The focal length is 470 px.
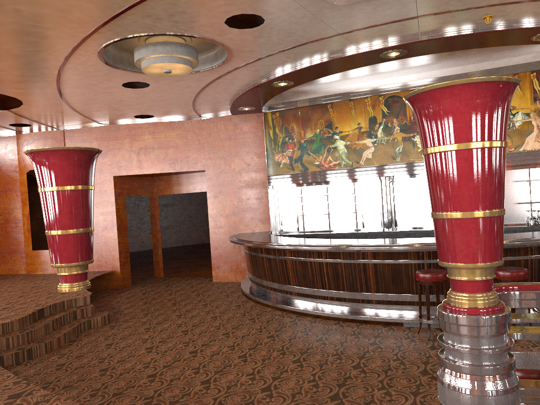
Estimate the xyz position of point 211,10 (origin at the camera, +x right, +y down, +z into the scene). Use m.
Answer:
(-0.58, -1.97, 4.64)

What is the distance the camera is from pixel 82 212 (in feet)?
8.09

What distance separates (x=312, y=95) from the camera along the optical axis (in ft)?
30.6

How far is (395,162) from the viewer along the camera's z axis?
878 cm

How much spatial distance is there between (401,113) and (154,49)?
4940 millimetres

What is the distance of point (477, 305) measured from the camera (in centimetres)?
159

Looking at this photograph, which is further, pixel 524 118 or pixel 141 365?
pixel 524 118

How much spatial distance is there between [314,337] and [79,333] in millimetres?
3354

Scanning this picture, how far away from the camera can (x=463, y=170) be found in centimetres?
155

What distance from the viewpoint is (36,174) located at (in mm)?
2439

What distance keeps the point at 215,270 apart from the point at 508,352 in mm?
8808

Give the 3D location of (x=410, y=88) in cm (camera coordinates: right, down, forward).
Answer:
(256, -221, 855)

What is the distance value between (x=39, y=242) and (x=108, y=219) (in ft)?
26.2

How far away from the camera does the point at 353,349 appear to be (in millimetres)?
5120

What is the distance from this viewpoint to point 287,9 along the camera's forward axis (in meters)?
4.74

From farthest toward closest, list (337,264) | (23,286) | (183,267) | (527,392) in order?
(183,267), (23,286), (337,264), (527,392)

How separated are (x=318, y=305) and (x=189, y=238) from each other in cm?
1506

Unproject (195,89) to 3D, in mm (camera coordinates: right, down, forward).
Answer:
(-1233, -1976, 7726)

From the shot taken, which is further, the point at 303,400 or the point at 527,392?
the point at 303,400

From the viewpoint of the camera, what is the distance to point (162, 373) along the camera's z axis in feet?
15.6

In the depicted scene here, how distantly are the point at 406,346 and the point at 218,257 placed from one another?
573 centimetres

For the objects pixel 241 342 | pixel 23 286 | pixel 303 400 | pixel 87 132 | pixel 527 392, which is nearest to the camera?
pixel 527 392

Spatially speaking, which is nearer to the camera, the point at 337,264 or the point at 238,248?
the point at 337,264
